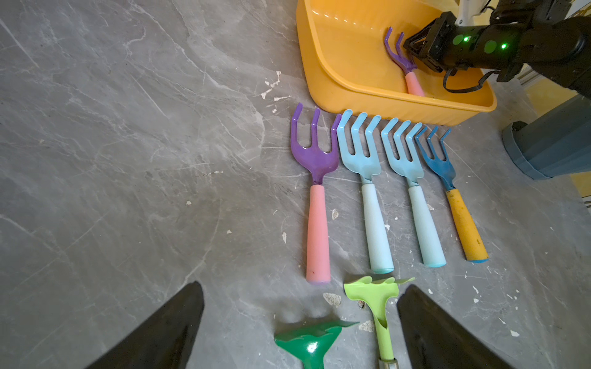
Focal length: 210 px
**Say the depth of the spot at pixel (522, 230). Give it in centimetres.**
37.5 cm

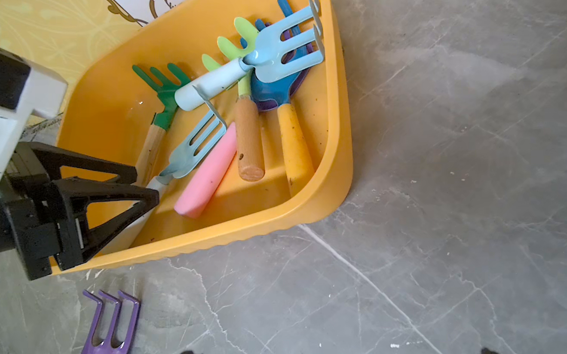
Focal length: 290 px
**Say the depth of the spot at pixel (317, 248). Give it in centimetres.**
23.9 cm

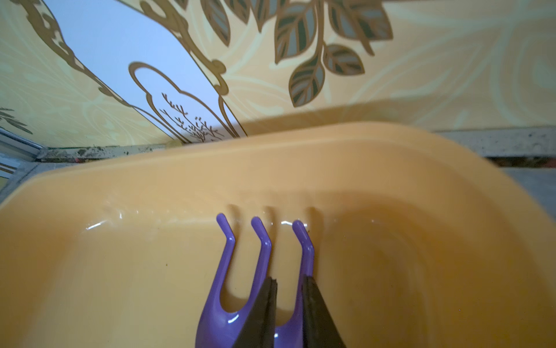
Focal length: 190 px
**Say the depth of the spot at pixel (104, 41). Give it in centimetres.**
15.2 cm

